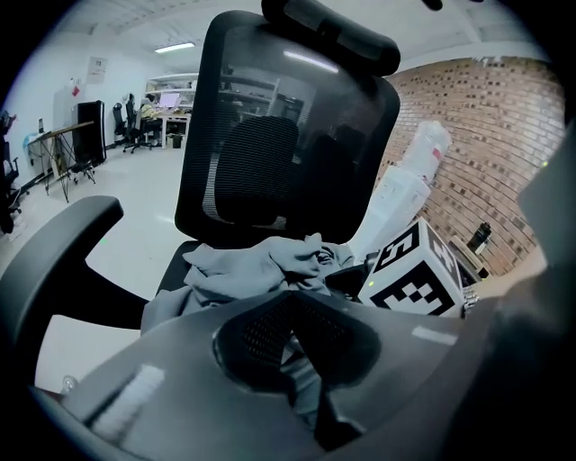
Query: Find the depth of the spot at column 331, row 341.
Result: 67 mm
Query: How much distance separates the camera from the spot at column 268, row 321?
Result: 74 mm
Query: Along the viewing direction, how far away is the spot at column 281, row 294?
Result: 95 mm
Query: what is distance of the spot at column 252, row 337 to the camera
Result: 62 mm
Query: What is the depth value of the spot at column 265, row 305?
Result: 77 mm
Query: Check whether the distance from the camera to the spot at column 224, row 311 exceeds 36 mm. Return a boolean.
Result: True
